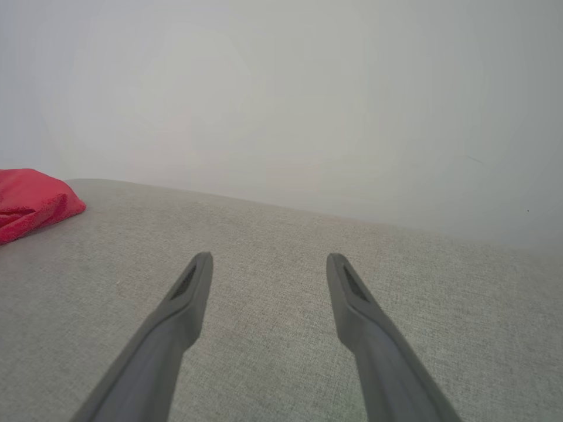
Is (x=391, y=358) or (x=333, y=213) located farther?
(x=333, y=213)

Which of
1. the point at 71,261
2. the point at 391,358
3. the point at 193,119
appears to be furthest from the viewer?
the point at 193,119

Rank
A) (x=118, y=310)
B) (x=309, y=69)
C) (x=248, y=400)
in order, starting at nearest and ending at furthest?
(x=248, y=400)
(x=118, y=310)
(x=309, y=69)

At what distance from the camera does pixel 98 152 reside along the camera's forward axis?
71.2 cm

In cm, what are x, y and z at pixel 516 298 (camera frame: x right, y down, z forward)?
(16.2, 6.0, 19.7)

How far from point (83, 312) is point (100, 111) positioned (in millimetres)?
605

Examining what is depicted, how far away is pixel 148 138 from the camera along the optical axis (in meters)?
0.636

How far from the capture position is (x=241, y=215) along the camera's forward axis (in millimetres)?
339

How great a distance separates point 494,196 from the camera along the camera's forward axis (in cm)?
42.7

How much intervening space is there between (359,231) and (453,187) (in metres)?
0.239

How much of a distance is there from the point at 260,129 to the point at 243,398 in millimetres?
457

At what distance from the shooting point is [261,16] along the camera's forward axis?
0.448 m

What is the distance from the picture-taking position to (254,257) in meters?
0.253

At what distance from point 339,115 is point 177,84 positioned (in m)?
0.313

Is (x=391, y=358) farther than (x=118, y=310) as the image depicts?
No

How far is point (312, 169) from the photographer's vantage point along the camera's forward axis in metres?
0.520

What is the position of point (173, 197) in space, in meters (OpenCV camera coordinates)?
(-0.157, -0.020, 0.415)

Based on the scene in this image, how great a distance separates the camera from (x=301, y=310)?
0.633 feet

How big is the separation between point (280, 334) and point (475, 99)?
39.7 cm

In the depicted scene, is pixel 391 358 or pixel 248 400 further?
pixel 248 400

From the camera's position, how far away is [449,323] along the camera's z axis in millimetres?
178

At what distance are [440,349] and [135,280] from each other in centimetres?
22.8

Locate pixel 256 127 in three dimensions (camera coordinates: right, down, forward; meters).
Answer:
(-0.045, -0.150, 0.529)
